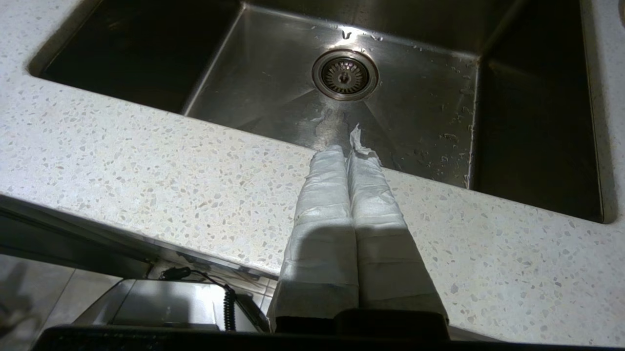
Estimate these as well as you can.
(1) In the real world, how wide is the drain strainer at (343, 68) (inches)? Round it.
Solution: 5 in
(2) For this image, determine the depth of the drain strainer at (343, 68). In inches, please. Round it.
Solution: 23 in
